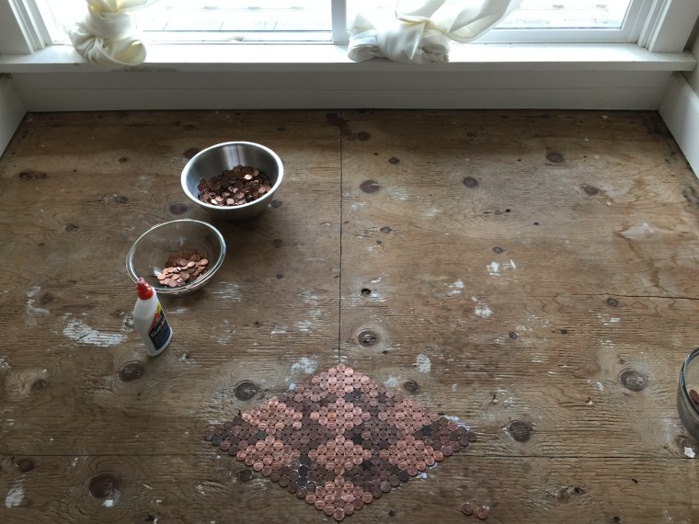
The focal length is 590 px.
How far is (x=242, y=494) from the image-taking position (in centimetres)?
105

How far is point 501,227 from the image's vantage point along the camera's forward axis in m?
1.48

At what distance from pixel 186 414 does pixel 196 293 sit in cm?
30

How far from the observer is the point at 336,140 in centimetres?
171

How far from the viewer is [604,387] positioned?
46.8 inches

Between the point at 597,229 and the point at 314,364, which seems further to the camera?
the point at 597,229

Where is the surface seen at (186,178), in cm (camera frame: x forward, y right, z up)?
(145, -40, 20)

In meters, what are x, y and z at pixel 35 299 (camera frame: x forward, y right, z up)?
(1.33, -0.71, -0.08)

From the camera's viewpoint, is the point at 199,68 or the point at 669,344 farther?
the point at 199,68

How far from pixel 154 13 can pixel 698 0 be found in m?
1.51

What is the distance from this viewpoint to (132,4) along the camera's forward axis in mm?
1530

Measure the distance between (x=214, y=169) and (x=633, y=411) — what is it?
1.13 meters

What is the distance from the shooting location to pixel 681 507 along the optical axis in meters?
1.03

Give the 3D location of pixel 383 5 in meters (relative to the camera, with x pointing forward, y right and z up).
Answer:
(1.67, 0.10, 0.72)

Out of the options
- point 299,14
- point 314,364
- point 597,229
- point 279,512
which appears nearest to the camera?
point 279,512

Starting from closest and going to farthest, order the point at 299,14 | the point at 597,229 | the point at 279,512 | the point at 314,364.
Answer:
the point at 279,512, the point at 314,364, the point at 597,229, the point at 299,14

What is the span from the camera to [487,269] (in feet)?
4.55

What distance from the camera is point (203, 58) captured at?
1.67 meters

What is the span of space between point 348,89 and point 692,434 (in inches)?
48.6

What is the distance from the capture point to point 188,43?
5.63 feet

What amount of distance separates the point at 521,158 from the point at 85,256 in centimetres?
117

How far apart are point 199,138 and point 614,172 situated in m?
1.17
